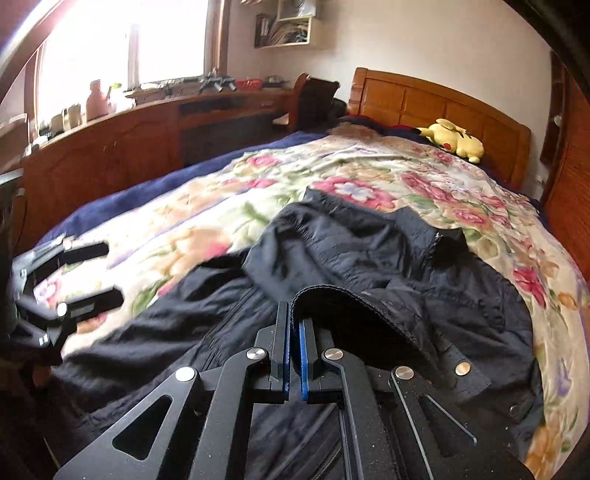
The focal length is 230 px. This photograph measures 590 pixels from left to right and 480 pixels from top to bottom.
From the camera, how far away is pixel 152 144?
0.890m

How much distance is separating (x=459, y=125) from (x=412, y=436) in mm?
1784

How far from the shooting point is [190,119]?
3.289 feet

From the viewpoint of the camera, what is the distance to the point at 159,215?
41.5 cm

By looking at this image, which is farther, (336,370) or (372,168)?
(372,168)

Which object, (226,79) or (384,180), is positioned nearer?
(384,180)

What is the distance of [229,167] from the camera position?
24.76 inches

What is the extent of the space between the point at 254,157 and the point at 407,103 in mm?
1301

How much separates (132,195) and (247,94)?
115.4cm

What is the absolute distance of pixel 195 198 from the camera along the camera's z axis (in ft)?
1.557

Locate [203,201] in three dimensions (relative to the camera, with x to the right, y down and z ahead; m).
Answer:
(-0.190, -0.115, 0.465)

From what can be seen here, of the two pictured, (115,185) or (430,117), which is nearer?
(115,185)

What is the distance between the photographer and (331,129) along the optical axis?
47.64 inches

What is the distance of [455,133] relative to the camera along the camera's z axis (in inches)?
40.57

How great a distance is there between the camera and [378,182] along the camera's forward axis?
0.626 metres

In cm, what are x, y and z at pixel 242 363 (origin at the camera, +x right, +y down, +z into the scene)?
(-1.6, 3.6, 7.1)

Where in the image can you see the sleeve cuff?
(332, 295)

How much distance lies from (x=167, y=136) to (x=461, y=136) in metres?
1.699
